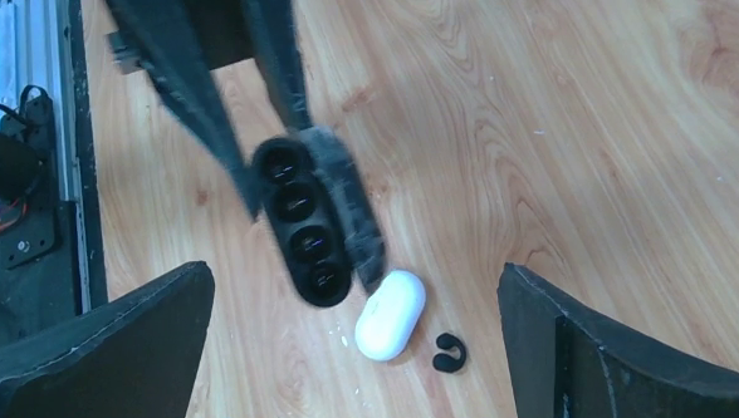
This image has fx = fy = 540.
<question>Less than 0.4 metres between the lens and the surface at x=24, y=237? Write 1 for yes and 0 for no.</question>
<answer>0</answer>
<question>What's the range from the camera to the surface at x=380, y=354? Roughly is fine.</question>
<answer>about 0.38 metres</answer>
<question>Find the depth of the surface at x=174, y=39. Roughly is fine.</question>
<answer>about 0.18 metres</answer>
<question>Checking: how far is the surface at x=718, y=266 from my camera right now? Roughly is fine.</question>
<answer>about 0.35 metres</answer>
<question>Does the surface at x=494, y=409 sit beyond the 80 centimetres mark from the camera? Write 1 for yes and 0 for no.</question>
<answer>0</answer>
